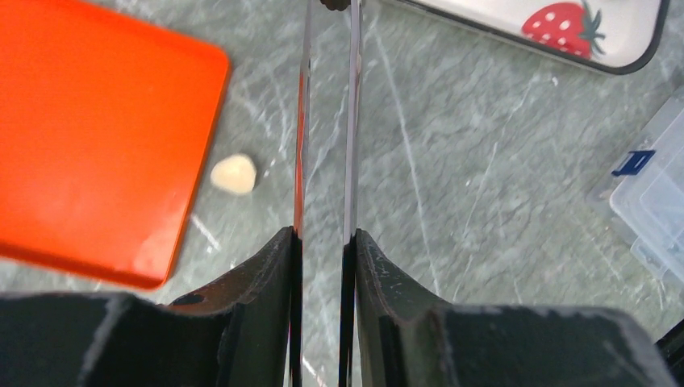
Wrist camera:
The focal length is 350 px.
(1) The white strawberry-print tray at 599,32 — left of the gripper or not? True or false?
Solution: False.
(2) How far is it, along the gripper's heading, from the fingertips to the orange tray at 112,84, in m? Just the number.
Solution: 0.159
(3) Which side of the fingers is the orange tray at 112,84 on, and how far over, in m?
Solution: left: 0.177
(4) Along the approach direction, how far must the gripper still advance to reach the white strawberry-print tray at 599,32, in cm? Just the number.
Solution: 24.7
